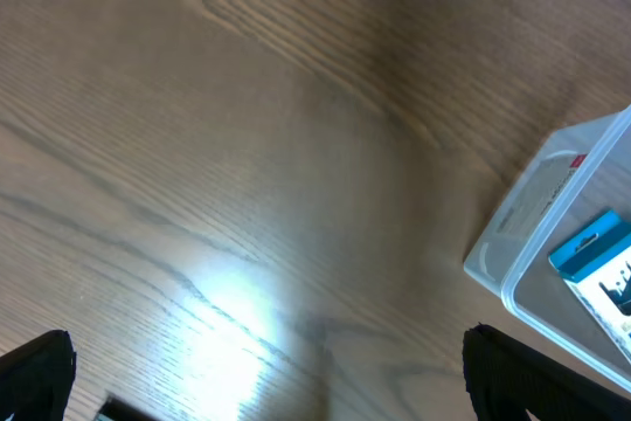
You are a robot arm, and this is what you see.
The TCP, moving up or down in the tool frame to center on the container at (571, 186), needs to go 3cm down.
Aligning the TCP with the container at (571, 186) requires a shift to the right.
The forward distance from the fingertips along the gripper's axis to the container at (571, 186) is 18cm.
